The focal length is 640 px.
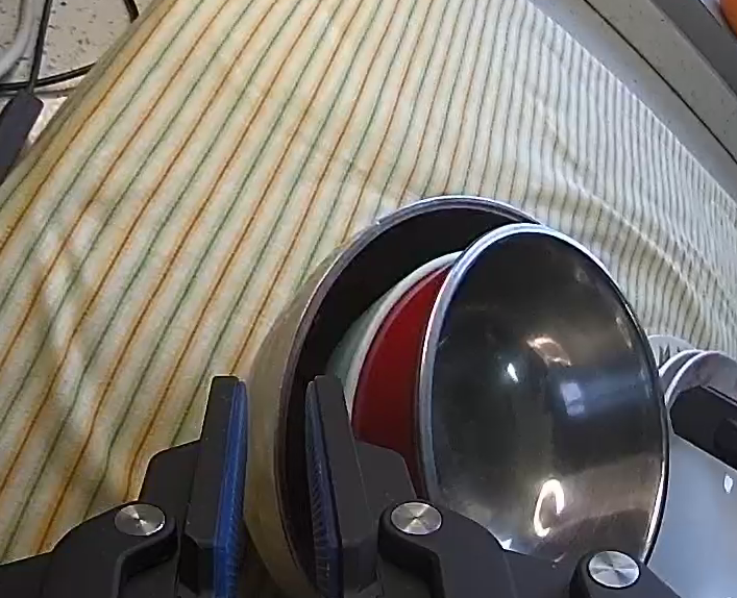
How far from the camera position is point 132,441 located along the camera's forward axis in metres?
0.19

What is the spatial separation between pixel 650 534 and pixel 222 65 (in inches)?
9.06

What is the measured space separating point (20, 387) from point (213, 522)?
0.12 m

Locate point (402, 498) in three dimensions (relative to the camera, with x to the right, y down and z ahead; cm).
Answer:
(0.6, 3.0, 9.4)

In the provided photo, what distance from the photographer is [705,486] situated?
1.026ft

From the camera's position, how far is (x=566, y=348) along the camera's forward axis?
0.18 metres

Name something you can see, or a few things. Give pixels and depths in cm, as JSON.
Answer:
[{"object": "striped cloth", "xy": [247, 121], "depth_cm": 24.4}, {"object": "large steel bowl", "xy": [372, 246], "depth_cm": 16.3}, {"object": "smaller steel bowl", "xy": [549, 371], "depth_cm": 18.3}, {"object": "red bowl", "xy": [393, 371], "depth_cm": 13.2}]

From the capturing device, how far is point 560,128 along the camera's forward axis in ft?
1.19

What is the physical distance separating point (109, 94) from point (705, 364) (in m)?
0.30

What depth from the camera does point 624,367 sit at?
0.18 metres

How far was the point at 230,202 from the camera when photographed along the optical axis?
9.07 inches

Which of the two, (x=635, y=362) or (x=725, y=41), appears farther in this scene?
(x=725, y=41)

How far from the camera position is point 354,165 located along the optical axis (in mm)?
268

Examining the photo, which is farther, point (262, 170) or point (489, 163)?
point (489, 163)

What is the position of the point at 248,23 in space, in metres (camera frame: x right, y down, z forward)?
(-0.050, -0.119, 0.255)

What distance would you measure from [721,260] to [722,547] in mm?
232

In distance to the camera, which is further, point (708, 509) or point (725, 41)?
point (725, 41)

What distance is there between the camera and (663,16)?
0.53 meters
